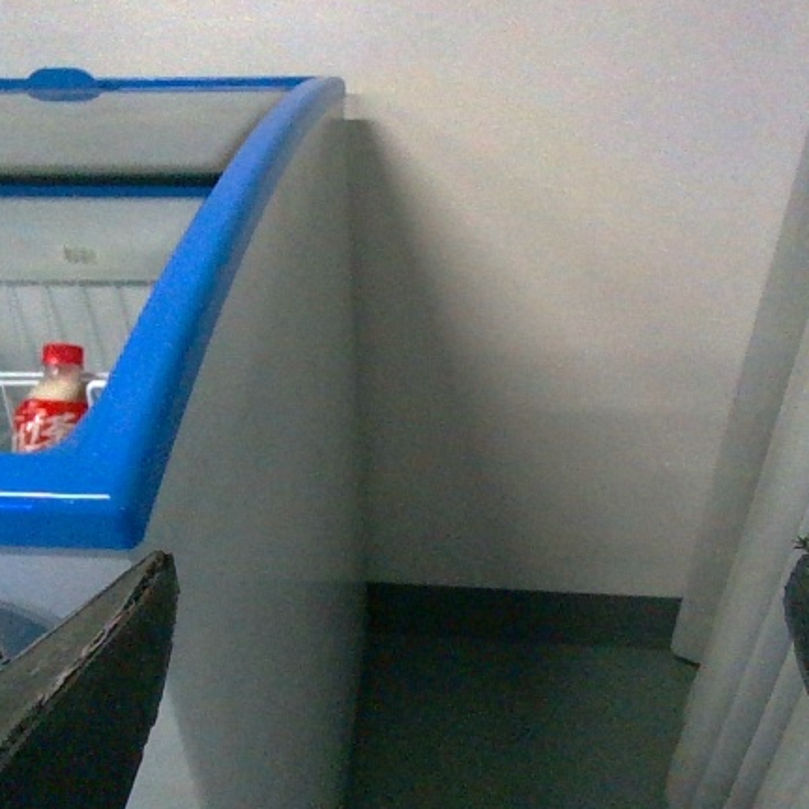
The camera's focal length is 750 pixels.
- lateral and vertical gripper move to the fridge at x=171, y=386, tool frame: Left by 10.8 centimeters, down by 7.3 centimeters
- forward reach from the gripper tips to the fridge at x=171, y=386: 19.4 centimeters
